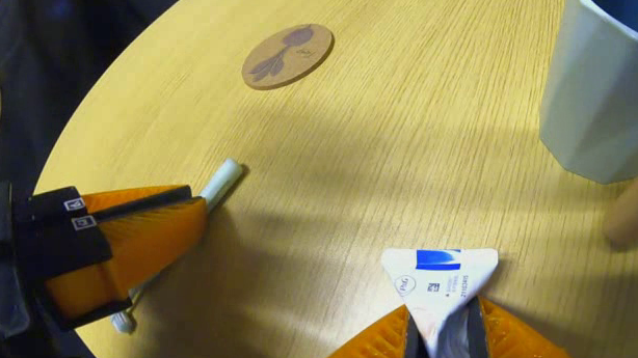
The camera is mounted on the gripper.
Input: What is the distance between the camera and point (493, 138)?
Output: The camera is separated from point (493, 138) by 17.0 centimetres.
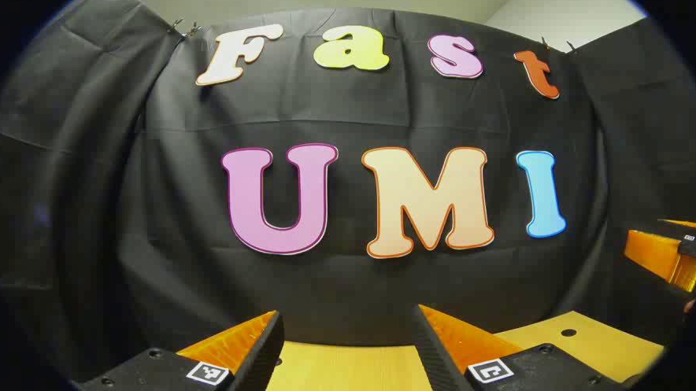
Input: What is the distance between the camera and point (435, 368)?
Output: The camera is separated from point (435, 368) by 8.3 centimetres.
